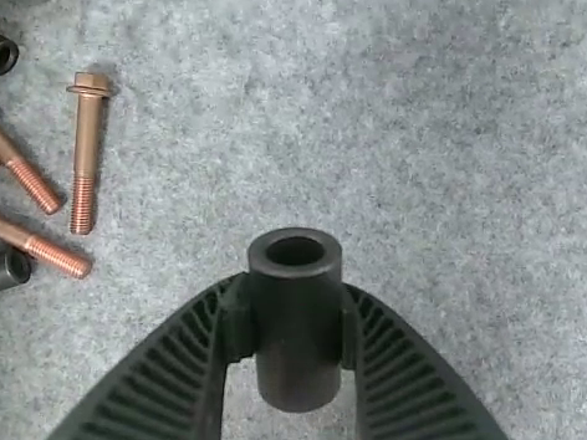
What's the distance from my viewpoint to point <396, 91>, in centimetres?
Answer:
~25.9 centimetres
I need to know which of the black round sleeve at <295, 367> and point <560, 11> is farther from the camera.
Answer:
Point <560, 11>
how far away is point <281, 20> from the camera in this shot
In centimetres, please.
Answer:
~26.4 centimetres
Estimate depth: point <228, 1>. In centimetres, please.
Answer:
~26.7 centimetres
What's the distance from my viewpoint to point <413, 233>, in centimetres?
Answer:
~26.1 centimetres
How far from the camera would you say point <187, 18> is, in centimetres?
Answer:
~26.9 centimetres
